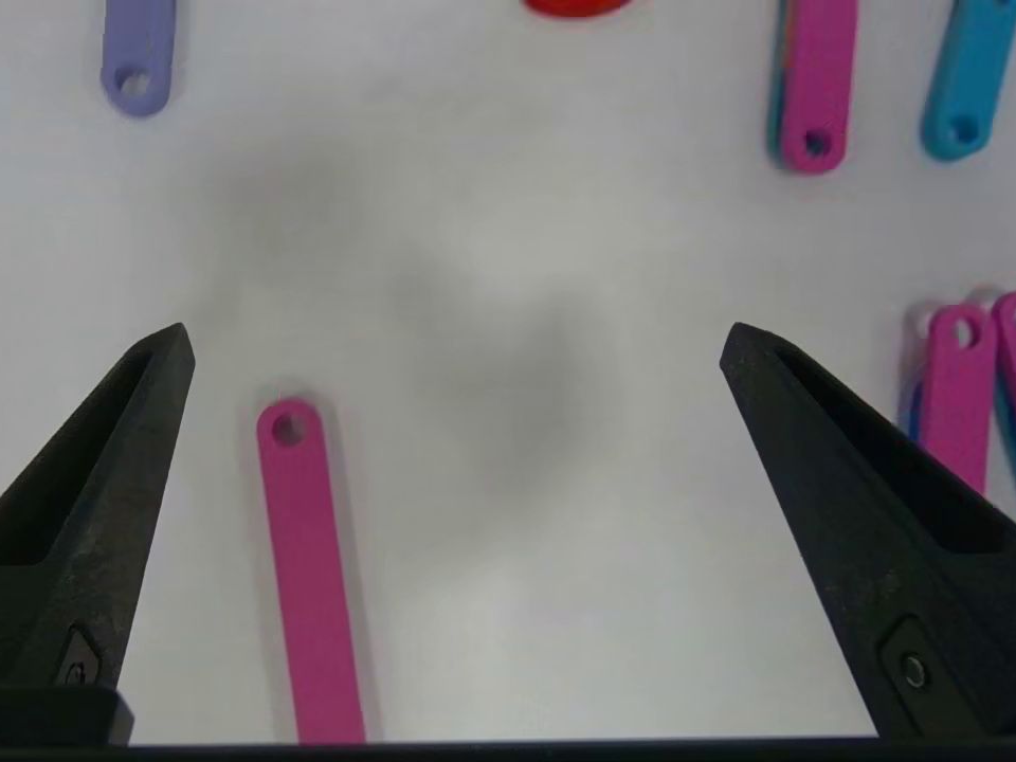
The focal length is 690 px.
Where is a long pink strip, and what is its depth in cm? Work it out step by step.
Position in the image: (310, 572)
Edges: (277, 576), (342, 567)
Size in pixels = sqrt((342 - 277)^2 + (576 - 567)^2) = 66 px
True size: about 1.8 cm
Distance = focal length * true size / size in pixels = 690 * 1.8 / 66 = 18.8 cm
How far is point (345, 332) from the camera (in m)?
0.202
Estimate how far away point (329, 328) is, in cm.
20.1
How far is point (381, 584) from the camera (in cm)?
19.6
